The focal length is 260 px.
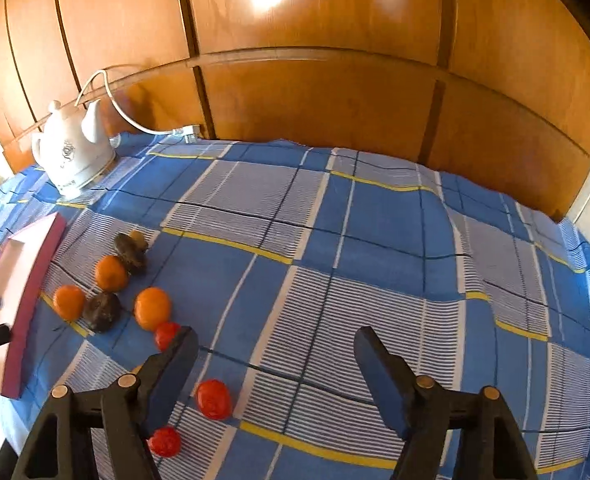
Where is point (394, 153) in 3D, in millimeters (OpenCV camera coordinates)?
(167, -145, 385)

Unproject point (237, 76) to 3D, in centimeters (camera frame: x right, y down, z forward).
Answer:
(-8.8, -27.2, 34.9)

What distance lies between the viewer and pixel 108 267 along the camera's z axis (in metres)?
0.20

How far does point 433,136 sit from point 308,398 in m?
0.40

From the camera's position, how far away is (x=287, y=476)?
11.9 cm

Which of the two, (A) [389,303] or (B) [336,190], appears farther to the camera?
(B) [336,190]

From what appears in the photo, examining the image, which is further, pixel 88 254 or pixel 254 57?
pixel 254 57

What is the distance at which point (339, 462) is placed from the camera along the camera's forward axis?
0.411 ft

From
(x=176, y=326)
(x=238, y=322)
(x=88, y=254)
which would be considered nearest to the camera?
(x=176, y=326)

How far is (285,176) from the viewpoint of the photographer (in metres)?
0.34

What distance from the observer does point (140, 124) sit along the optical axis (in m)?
0.45

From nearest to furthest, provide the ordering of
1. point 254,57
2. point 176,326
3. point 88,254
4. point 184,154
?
point 176,326, point 88,254, point 254,57, point 184,154

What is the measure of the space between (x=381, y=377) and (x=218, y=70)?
0.46 metres

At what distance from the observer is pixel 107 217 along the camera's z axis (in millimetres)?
294

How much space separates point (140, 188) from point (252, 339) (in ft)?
0.96

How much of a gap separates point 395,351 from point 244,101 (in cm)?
41.8

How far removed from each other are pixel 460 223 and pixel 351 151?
0.20m

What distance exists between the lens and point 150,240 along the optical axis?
0.27m

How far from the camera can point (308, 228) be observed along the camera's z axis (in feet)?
0.90

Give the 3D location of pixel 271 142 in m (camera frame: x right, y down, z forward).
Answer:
(-0.039, -0.167, 0.413)

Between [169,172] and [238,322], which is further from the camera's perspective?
[169,172]

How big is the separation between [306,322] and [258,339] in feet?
0.14

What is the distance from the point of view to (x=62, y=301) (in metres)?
0.17
